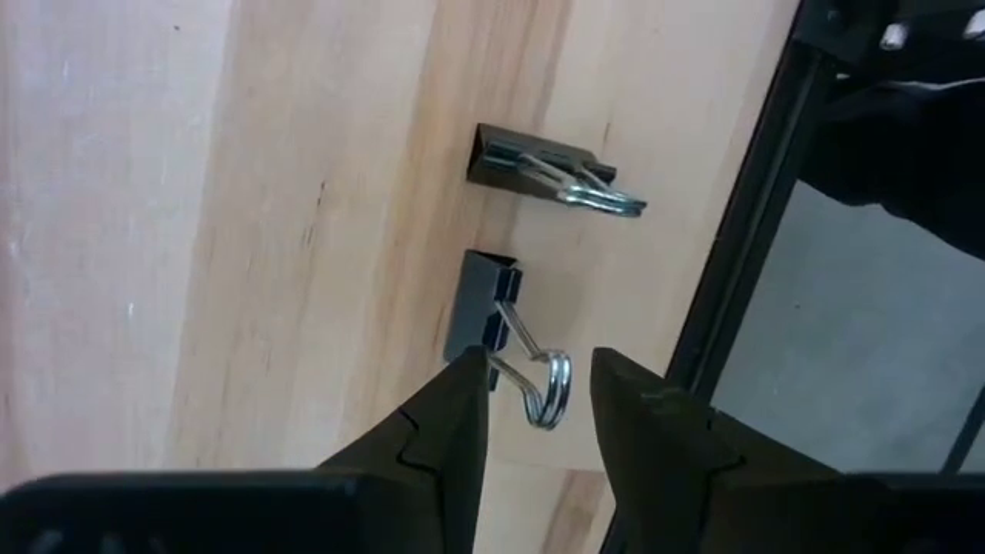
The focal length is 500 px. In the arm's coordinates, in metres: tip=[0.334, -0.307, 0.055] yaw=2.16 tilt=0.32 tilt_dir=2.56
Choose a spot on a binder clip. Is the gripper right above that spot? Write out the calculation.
Binder clip: pixel (484, 313)
Where the gripper would land: (543, 369)
Gap right in the image ≈ -0.004 m
Gap up in the image ≈ 0.005 m
Image right, in the arm's axes = (cos(yaw), sin(yaw)) = (cos(2.16), sin(2.16)) = (-0.556, 0.831)
Image up, in the arm's axes = (-sin(yaw), cos(yaw)) = (-0.831, -0.556)
Move = gap right × image right + gap up × image up = -0.004 × (-0.556, 0.831) + 0.005 × (-0.831, -0.556) = (-0.002, -0.006) m
New position = tip + move = (0.334, -0.307) + (-0.002, -0.006) = (0.332, -0.313) m
Length of the move = √((-0.002)² + (-0.006)²) = 0.006 m
Lined up (within 0.02 m)? 0.006 < 0.02, so yes
